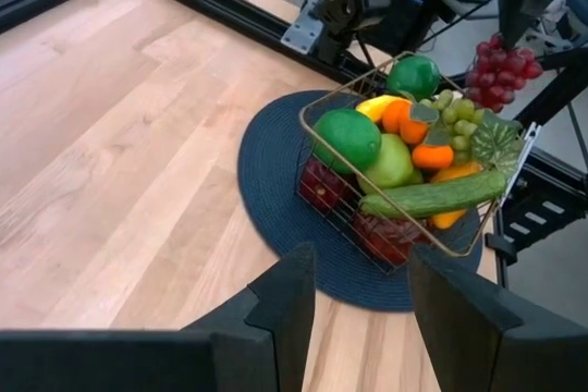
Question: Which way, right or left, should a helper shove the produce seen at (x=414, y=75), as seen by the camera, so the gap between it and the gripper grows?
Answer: Right

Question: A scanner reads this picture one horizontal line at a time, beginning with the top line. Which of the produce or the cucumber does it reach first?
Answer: The produce

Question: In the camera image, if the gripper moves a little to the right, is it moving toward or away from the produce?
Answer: Toward

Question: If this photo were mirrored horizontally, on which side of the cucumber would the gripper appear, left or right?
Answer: Right

